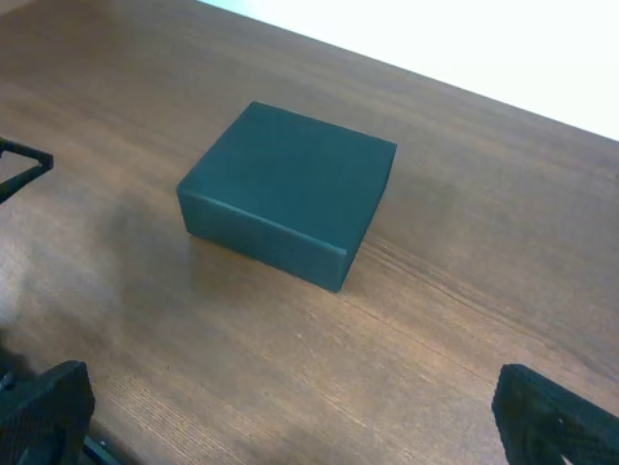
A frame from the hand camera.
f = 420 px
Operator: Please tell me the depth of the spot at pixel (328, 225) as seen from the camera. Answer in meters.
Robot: 0.437 m.
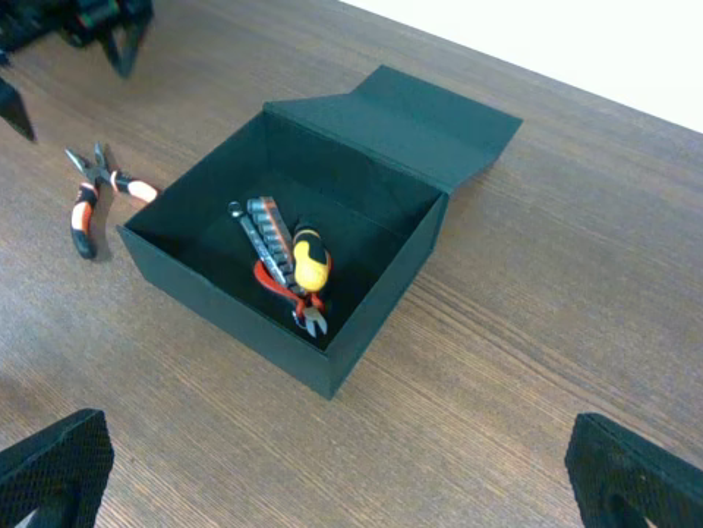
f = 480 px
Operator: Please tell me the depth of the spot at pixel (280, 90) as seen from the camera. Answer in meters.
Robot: 0.603 m.
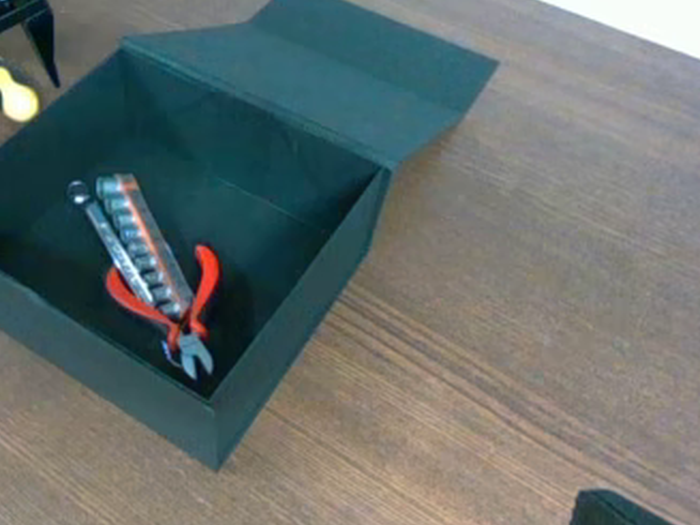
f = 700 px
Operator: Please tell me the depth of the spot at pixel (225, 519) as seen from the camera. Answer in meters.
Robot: 0.353 m.
